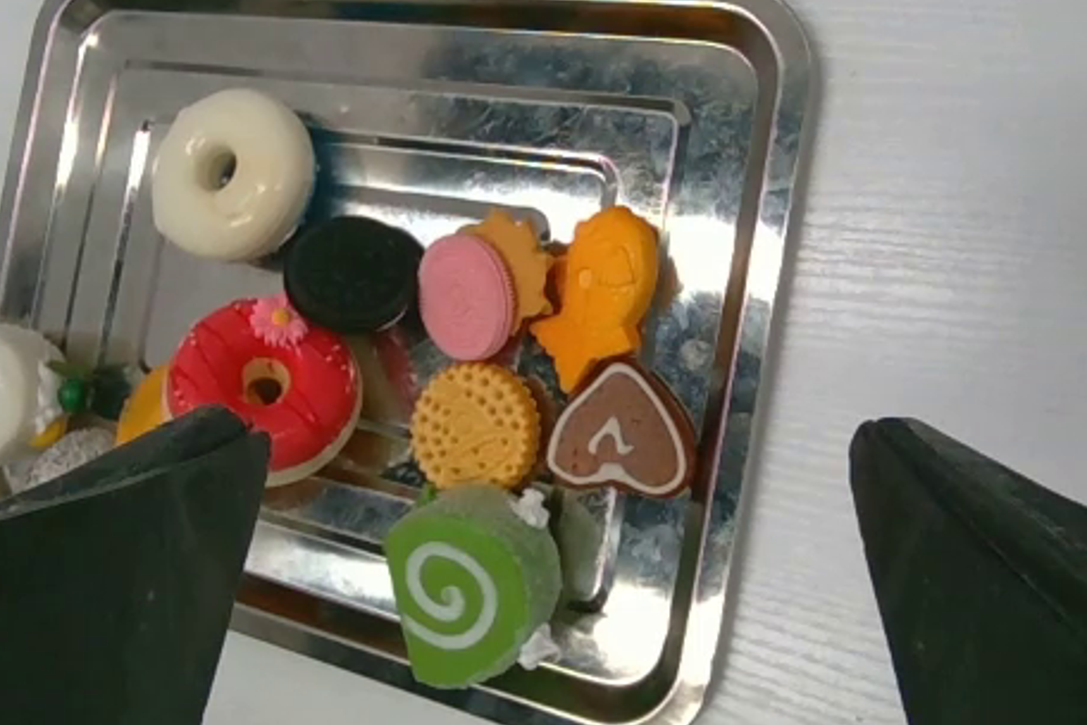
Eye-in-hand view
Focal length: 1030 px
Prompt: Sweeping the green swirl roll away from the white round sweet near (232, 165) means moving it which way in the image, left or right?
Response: right

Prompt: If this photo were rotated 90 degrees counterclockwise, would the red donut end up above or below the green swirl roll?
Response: below

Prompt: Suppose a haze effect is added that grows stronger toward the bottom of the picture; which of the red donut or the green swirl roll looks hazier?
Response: the green swirl roll

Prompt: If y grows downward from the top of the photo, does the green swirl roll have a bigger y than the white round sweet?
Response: yes

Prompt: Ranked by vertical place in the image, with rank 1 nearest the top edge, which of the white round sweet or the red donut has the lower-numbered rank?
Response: the white round sweet

